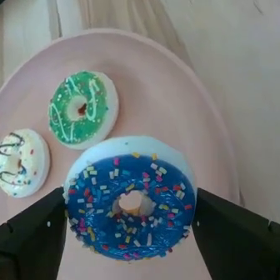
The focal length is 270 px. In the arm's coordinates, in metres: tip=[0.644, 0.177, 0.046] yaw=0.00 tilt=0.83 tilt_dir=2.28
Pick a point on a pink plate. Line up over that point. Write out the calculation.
Pink plate: pixel (201, 132)
Going straight down, the gripper lands at: (128, 197)
Gap right in the picture ~ 0.024 m
Gap up in the picture ~ 0.029 m
Picture right, in the arm's axes = (cos(yaw), sin(yaw)) = (cos(0.00), sin(0.00)) = (1.000, 0.000)
Picture up, in the arm's axes = (-sin(yaw), cos(yaw)) = (0.000, 1.000)
Move = gap right * picture right + gap up * picture up = 0.024 * (1.000, 0.000) + 0.029 * (0.000, 1.000) = (0.024, 0.029) m
Goal = tip + move = (0.644, 0.177) + (0.024, 0.029) = (0.668, 0.206) m
Length of the move = sqrt(0.024**2 + 0.029**2) = 0.038 m
Lined up before the move (within 0.02 m)? 0.038 >= 0.02, so no
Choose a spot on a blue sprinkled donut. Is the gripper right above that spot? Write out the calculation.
Blue sprinkled donut: pixel (130, 197)
Going straight down, the gripper lands at: (128, 197)
Gap right in the picture ~ 0.007 m
Gap up in the picture ~ -0.001 m
Picture right, in the arm's axes = (cos(yaw), sin(yaw)) = (cos(0.00), sin(0.00)) = (1.000, 0.000)
Picture up, in the arm's axes = (-sin(yaw), cos(yaw)) = (0.000, 1.000)
Move = gap right * picture right + gap up * picture up = 0.007 * (1.000, 0.000) + (-0.001) * (0.000, 1.000) = (0.007, -0.001) m
Goal = tip + move = (0.644, 0.177) + (0.007, -0.001) = (0.651, 0.176) m
Length of the move = sqrt(0.007**2 + (-0.001)**2) = 0.007 m
Lined up (within 0.02 m)? 0.007 < 0.02, so yes
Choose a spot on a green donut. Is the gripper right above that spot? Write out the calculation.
Green donut: pixel (83, 108)
Going straight down, the gripper lands at: (128, 197)
Gap right in the picture ~ -0.043 m
Gap up in the picture ~ 0.056 m
Picture right, in the arm's axes = (cos(yaw), sin(yaw)) = (cos(0.00), sin(0.00)) = (1.000, 0.000)
Picture up, in the arm's axes = (-sin(yaw), cos(yaw)) = (0.000, 1.000)
Move = gap right * picture right + gap up * picture up = -0.043 * (1.000, 0.000) + 0.056 * (0.000, 1.000) = (-0.043, 0.056) m
Goal = tip + move = (0.644, 0.177) + (-0.043, 0.056) = (0.601, 0.233) m
Length of the move = sqrt((-0.043)**2 + 0.056**2) = 0.071 m
Lined up (within 0.02 m)? 0.071 >= 0.02, so no
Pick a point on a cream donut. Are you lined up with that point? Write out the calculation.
Cream donut: pixel (20, 162)
Going straight down, the gripper lands at: (128, 197)
Gap right in the picture ~ -0.097 m
Gap up in the picture ~ 0.028 m
Picture right, in the arm's axes = (cos(yaw), sin(yaw)) = (cos(0.00), sin(0.00)) = (1.000, 0.000)
Picture up, in the arm's axes = (-sin(yaw), cos(yaw)) = (0.000, 1.000)
Move = gap right * picture right + gap up * picture up = -0.097 * (1.000, 0.000) + 0.028 * (0.000, 1.000) = (-0.097, 0.028) m
Goal = tip + move = (0.644, 0.177) + (-0.097, 0.028) = (0.547, 0.205) m
Length of the move = sqrt((-0.097)**2 + 0.028**2) = 0.101 m
Lined up (within 0.02 m)? 0.101 >= 0.02, so no
